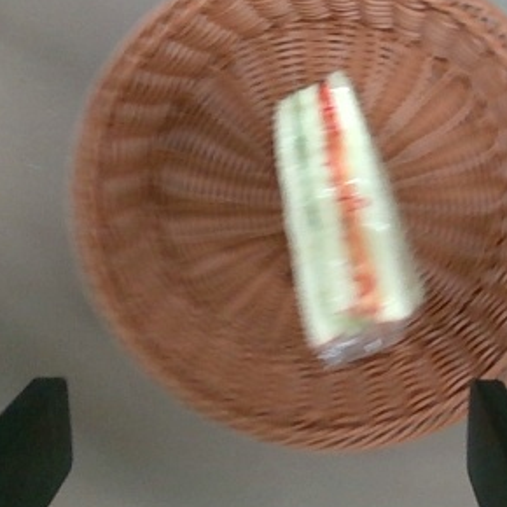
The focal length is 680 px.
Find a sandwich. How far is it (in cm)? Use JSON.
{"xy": [345, 215], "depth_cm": 33.5}
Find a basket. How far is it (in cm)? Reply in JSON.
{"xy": [172, 111], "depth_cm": 41.3}
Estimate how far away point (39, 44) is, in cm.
42.6
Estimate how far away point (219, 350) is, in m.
0.431
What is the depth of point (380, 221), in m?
0.333
